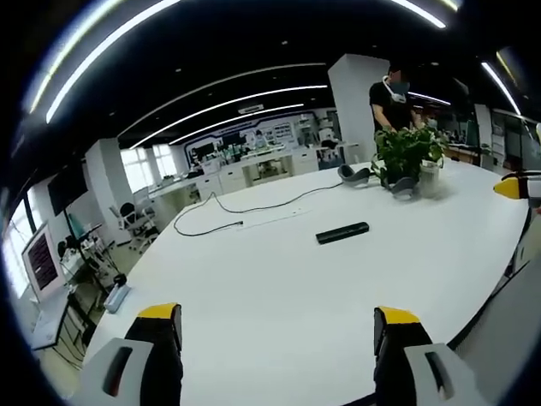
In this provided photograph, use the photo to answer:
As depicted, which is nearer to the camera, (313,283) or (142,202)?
(313,283)

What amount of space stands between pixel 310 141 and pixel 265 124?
174.1cm

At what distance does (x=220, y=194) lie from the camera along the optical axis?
276.3 centimetres

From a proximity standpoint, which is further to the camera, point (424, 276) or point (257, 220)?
point (257, 220)

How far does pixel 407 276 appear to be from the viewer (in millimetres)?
254

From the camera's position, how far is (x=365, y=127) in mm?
2490

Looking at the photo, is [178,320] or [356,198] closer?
[178,320]

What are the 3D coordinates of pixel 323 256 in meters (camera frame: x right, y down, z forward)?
(0.121, 0.122, 0.391)

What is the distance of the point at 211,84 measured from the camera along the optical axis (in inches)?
112.44

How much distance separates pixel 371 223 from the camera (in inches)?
17.95

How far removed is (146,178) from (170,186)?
1591 mm

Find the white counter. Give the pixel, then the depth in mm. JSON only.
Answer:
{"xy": [279, 288], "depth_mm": 332}

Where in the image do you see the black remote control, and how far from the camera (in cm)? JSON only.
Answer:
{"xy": [341, 231], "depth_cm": 44.9}

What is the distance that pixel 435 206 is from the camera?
42.1 centimetres

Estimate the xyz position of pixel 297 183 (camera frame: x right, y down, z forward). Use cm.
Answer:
(14.9, -10.7, 99.4)

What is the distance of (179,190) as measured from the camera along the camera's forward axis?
318.5 centimetres

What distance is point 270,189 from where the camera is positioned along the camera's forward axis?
100.7 centimetres

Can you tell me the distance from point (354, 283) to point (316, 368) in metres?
0.179

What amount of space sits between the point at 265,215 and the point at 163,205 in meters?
2.754
